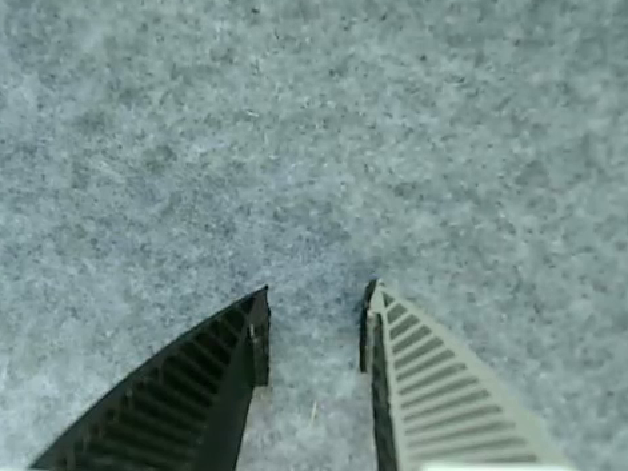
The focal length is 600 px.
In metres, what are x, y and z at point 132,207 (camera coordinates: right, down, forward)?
(-0.038, -0.006, 0.123)

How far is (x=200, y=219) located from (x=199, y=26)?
39 millimetres

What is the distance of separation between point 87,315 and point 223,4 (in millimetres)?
70

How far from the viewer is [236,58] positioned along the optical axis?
0.387 ft

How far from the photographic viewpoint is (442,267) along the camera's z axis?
123mm

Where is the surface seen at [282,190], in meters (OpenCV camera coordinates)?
(-0.007, -0.009, 0.122)

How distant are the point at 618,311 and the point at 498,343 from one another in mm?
24

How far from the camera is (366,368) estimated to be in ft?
0.396

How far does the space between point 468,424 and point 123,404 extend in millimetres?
51

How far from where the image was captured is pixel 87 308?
0.127 meters

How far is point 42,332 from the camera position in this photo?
12.8cm

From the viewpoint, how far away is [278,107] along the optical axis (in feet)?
0.391

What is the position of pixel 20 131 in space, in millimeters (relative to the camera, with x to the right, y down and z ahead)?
(-60, -21, 122)

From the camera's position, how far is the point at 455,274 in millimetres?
123

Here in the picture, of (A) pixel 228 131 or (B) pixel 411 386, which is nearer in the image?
(B) pixel 411 386

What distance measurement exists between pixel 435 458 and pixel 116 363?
7.5cm

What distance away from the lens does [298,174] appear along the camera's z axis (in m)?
0.121

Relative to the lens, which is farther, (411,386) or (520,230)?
(520,230)

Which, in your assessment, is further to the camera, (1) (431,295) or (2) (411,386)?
(1) (431,295)

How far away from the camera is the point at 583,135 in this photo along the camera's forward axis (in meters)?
0.118

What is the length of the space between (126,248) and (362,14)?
0.067 metres
